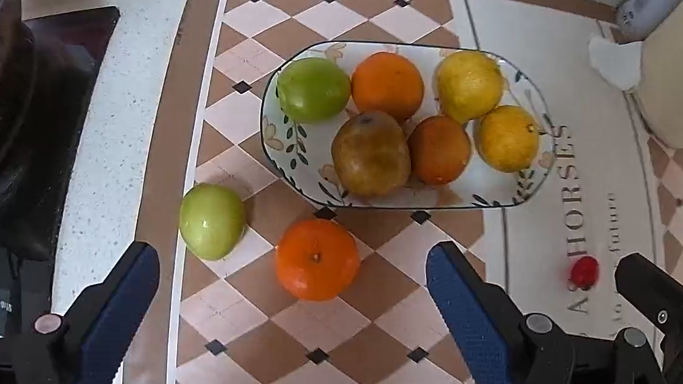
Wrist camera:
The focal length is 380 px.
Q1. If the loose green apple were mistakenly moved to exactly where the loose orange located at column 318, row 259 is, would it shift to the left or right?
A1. right

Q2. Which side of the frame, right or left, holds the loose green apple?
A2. left

